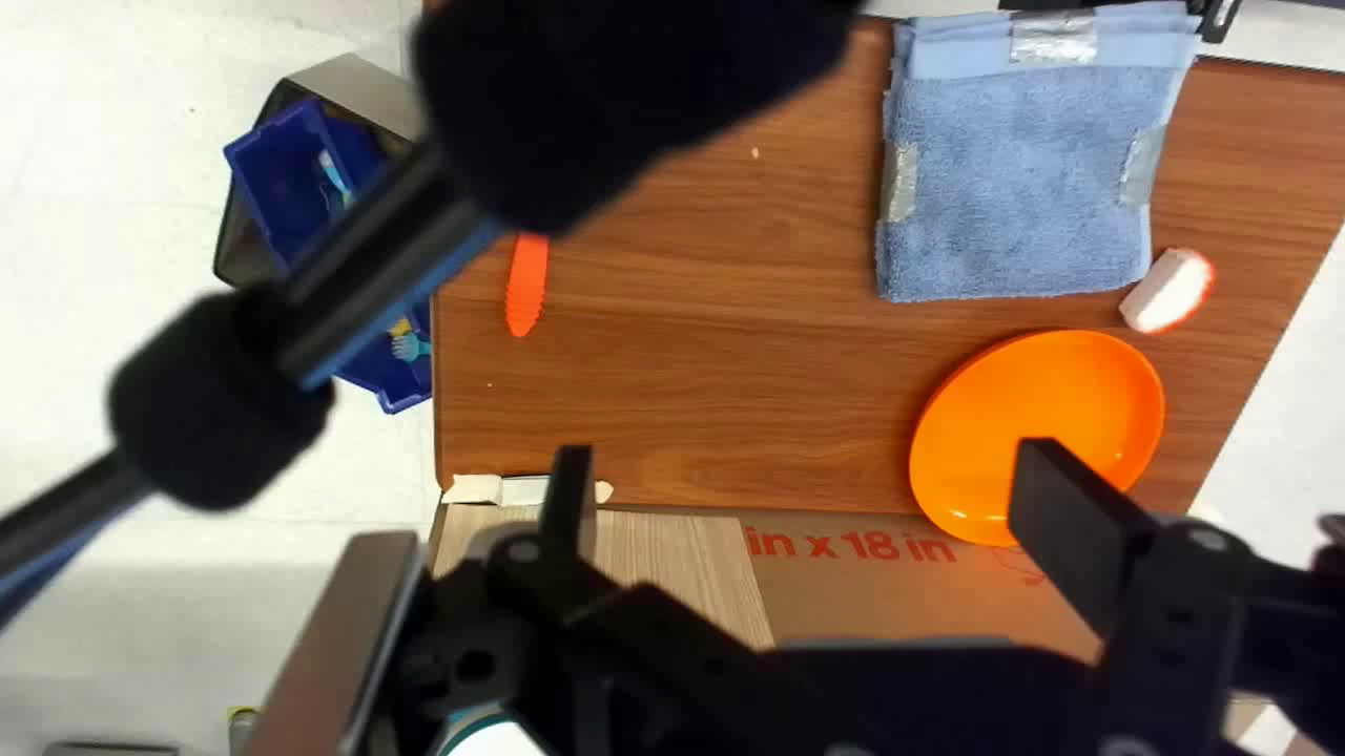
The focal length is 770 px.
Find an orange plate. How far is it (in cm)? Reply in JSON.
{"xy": [1035, 398], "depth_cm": 55.8}
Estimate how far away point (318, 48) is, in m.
0.809
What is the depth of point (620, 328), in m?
0.515
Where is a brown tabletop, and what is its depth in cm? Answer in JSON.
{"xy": [758, 410], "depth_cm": 55.2}
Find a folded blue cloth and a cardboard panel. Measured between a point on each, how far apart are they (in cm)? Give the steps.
Folded blue cloth: pixel (1013, 189), depth: about 47.5 cm
Cardboard panel: pixel (904, 588), depth: about 56.2 cm
Gap in the image plane: about 27.3 cm
Depth gap = 56.2 - 47.5 = 8.7 cm
Distance = sqrt(gap in the image plane^2 + depth gap^2) = sqrt(27.3^2 + 8.7^2) = 28.7 cm
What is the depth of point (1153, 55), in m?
0.445
